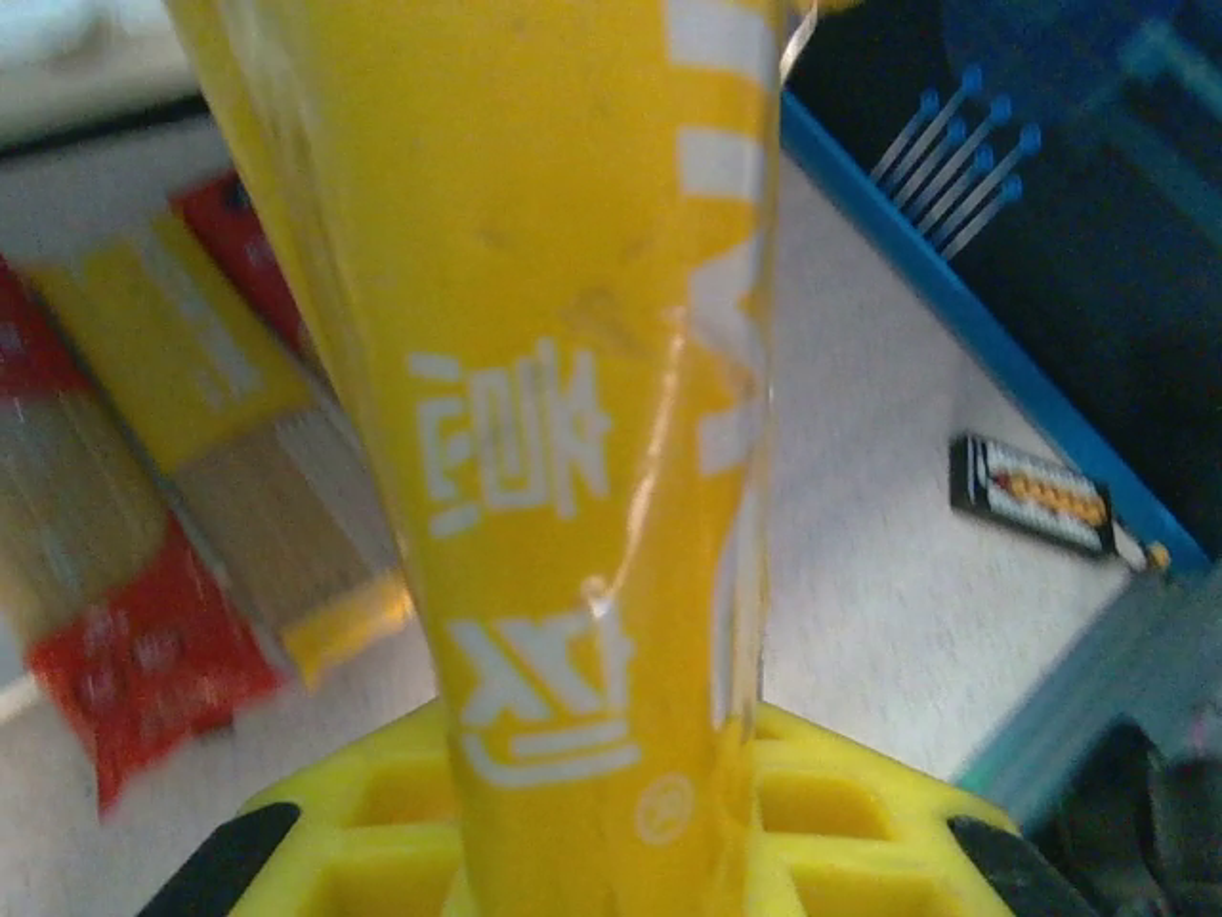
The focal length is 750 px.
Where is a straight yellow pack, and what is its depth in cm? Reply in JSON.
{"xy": [260, 457], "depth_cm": 37.1}
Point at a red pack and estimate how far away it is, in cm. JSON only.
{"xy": [146, 658], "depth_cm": 30.9}
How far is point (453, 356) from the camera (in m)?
0.05
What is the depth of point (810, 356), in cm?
62.3
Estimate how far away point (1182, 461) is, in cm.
64.0
